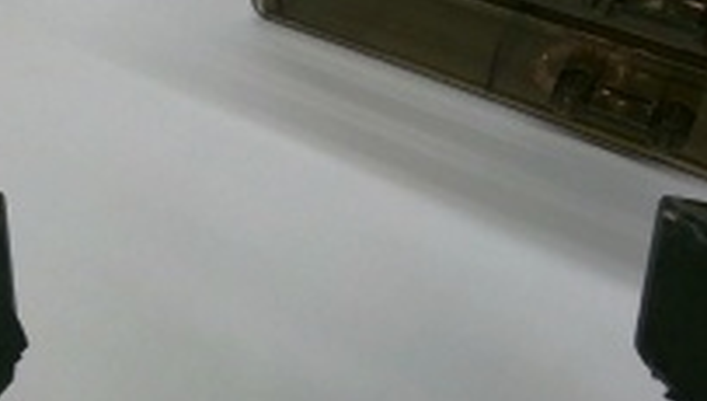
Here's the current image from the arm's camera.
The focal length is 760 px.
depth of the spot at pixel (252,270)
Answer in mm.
194 mm.
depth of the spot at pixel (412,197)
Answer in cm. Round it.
21 cm.
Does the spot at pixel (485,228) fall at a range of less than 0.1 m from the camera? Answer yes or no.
No.
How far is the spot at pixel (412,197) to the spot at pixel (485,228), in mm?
21 mm.
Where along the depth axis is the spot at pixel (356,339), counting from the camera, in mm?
184 mm.
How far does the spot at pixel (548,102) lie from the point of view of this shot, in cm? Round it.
22 cm.
